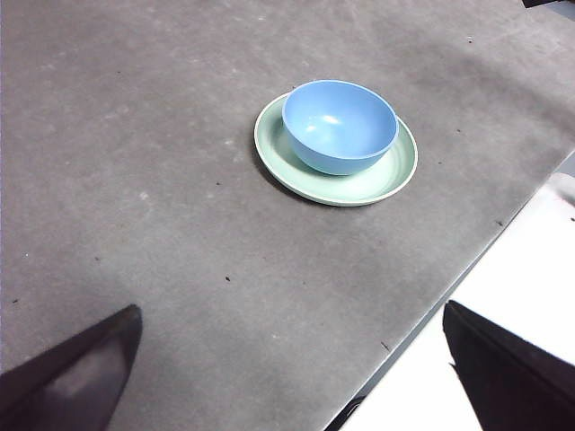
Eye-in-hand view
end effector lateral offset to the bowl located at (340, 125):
Right by 5.8 cm
